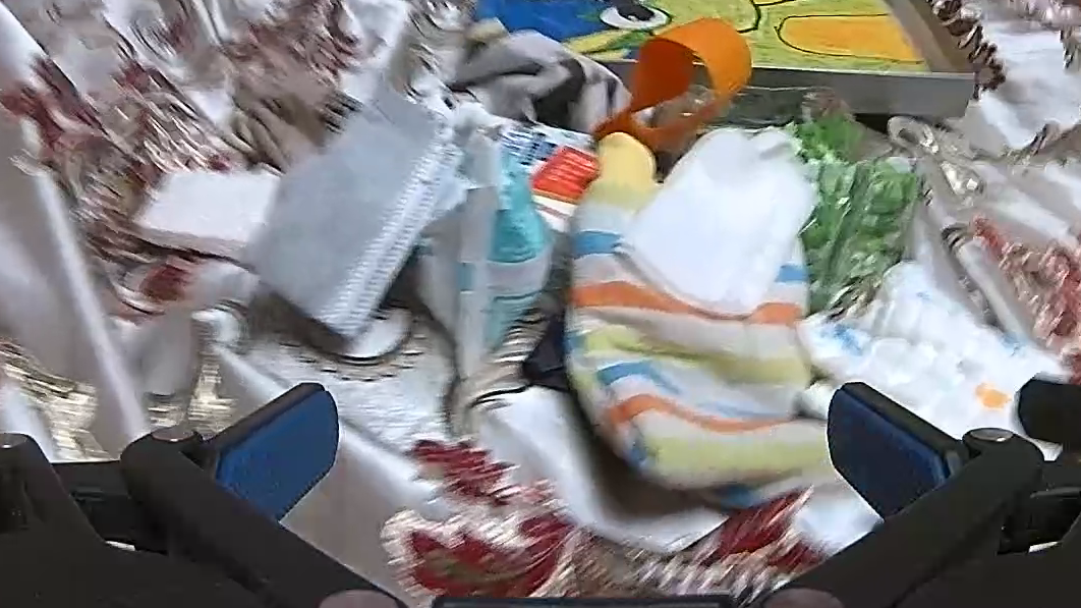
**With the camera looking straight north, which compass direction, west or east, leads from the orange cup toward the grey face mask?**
west

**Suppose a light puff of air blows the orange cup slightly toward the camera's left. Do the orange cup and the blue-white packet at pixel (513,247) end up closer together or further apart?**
closer together

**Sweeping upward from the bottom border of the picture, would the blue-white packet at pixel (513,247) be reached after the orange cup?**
no

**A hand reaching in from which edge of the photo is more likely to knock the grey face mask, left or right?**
left

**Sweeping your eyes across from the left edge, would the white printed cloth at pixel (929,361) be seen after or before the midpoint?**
after

